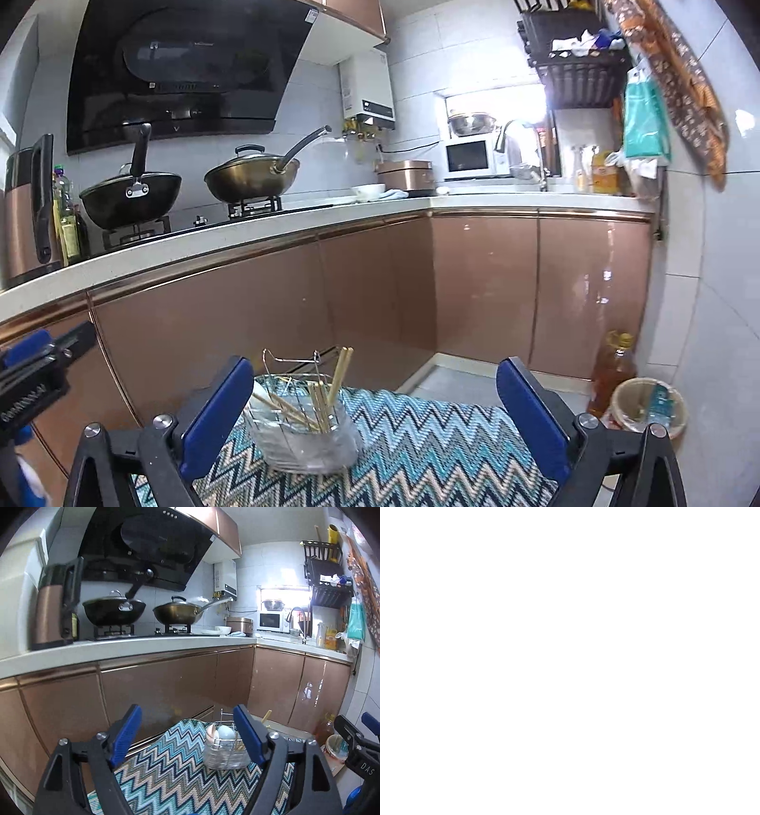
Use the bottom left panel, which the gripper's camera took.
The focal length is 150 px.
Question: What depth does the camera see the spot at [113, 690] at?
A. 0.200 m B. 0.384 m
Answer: B

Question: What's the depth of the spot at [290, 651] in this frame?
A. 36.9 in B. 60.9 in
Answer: A

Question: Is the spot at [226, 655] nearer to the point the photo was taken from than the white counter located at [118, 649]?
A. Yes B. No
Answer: B

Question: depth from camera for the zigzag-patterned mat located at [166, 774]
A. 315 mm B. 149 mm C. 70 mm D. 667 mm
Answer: A

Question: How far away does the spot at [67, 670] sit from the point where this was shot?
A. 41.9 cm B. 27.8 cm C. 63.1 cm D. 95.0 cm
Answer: B

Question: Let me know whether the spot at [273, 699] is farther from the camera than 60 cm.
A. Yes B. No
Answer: A

